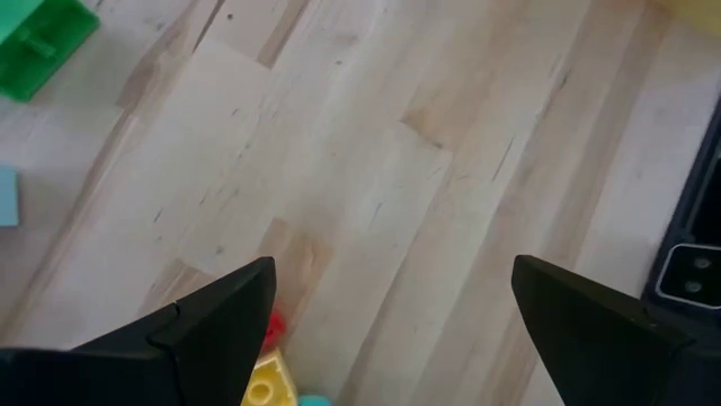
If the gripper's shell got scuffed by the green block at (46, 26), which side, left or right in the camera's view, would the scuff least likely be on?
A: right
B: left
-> A
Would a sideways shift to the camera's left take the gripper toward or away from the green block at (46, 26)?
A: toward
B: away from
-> A
